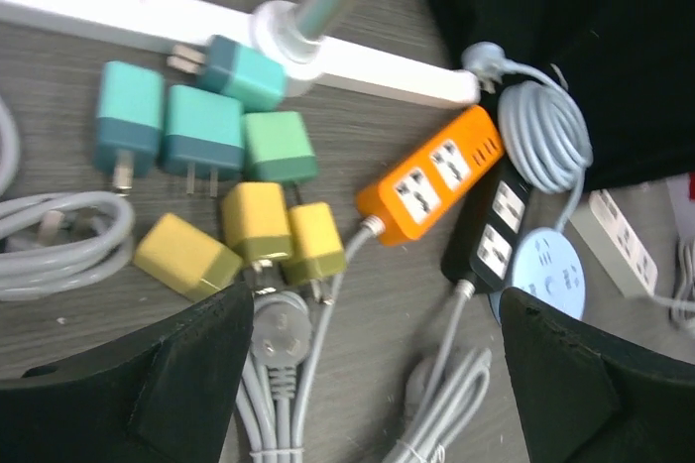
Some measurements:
Gust hitting the black power strip located at (482, 245) on its centre-facing side: would it move left or right in the photo?

right

If only the black power strip located at (482, 245) can be moved, which way, right or left, should it go in the camera image to line up with the gripper?

left

